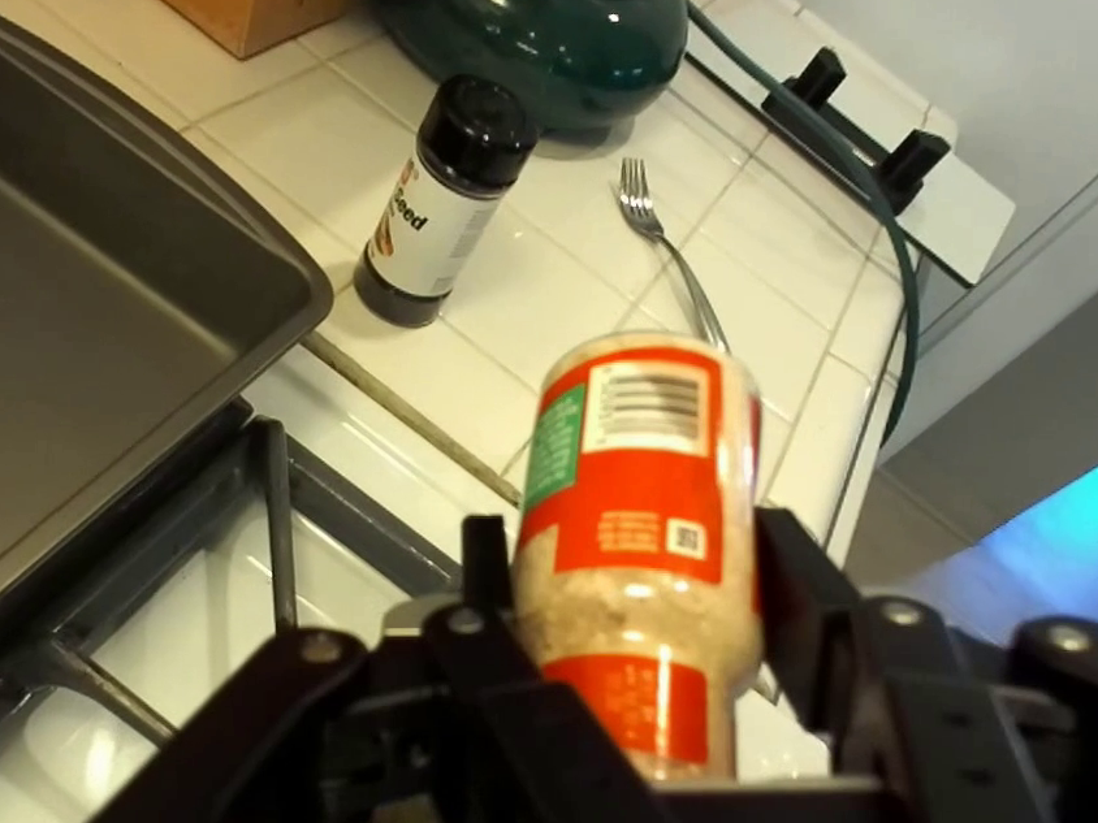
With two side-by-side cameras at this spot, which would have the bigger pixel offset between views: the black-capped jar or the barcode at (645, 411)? the barcode
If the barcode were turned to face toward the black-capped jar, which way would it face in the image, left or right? left
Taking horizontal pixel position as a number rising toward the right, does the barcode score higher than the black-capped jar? yes
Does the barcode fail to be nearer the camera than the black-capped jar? no
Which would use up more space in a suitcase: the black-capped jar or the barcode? the black-capped jar
